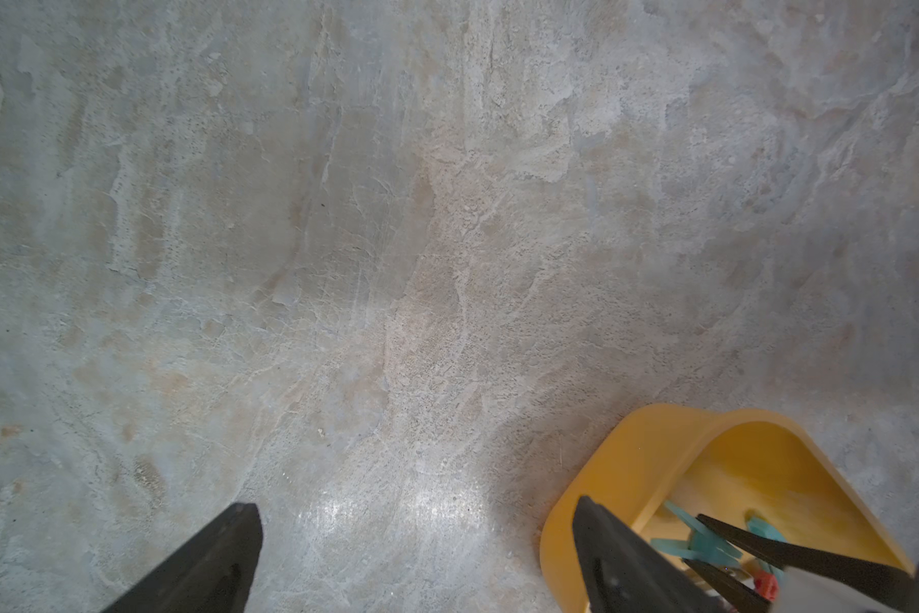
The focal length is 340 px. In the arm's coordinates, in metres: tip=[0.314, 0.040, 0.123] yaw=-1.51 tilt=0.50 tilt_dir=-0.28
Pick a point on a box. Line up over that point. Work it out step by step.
Box: at (631, 462)
Going straight down, the gripper lands at: (387, 409)
Gap right in the image ≈ 0.130 m
Gap up in the image ≈ -0.024 m
Image right, in the arm's axes = (cos(yaw), sin(yaw)) = (cos(-1.51), sin(-1.51)) = (0.061, -0.998)
Image up, in the arm's axes = (-sin(yaw), cos(yaw)) = (0.998, 0.061)
Move = gap right × image right + gap up × image up = 0.130 × (0.061, -0.998) + (-0.024) × (0.998, 0.061) = (-0.016, -0.131) m
Target = tip + move = (0.314, 0.040) + (-0.016, -0.131) = (0.298, -0.091) m
Length of the move = √((-0.016)² + (-0.131)²) = 0.132 m
Already lined up (within 0.02 m)? 0.132 ≥ 0.02, so no
